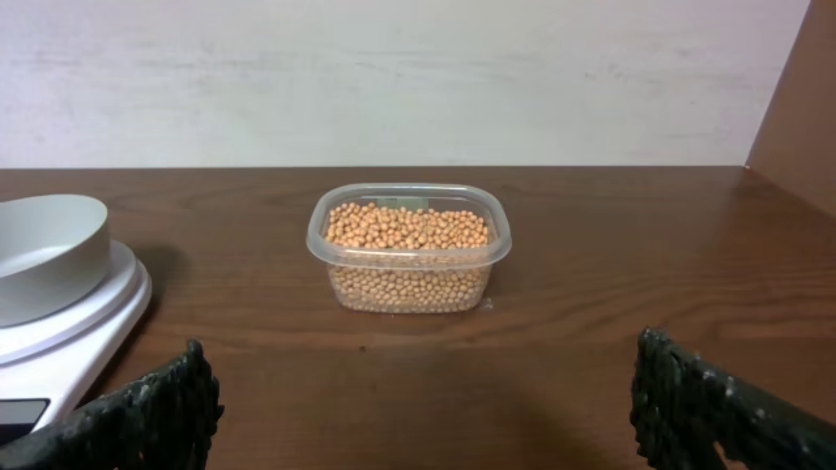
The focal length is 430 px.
the scale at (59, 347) lateral position vs fingertips: 235 mm left.
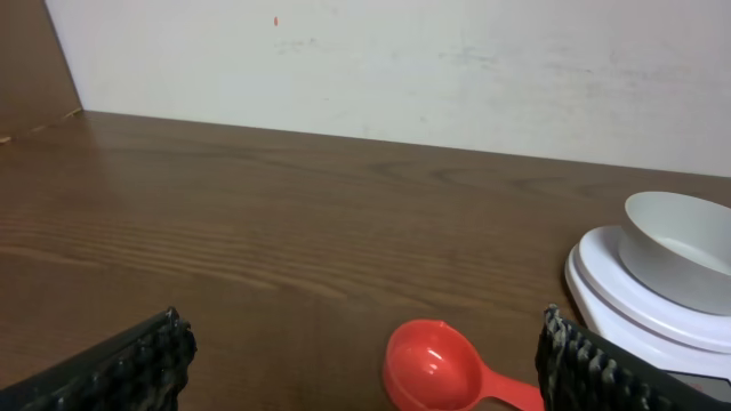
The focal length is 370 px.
the scale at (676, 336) lateral position vs fingertips: 221 mm right.
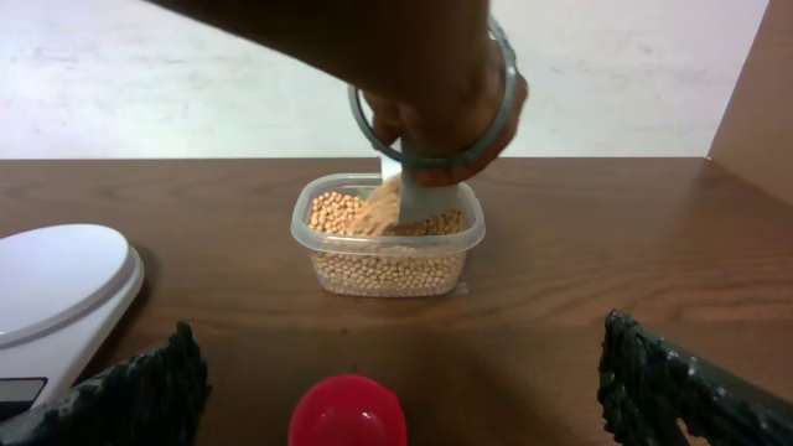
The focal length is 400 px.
the scale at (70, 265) lateral position vs fingertips: 253 mm left.
